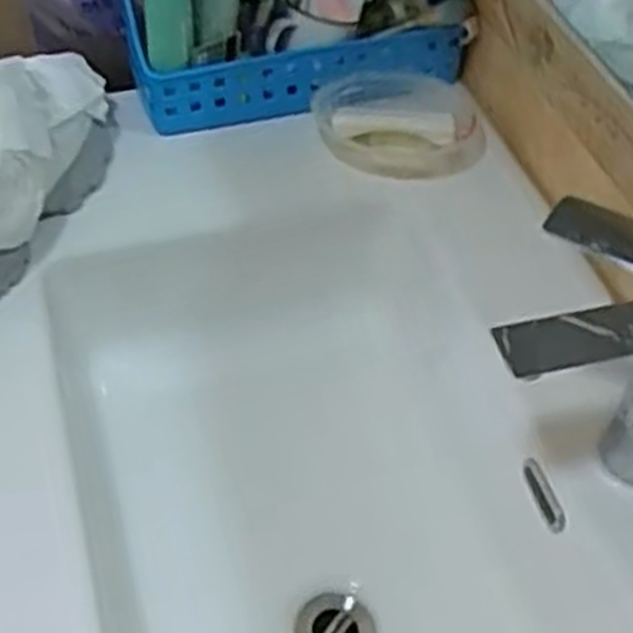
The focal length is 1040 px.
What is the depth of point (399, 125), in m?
0.960
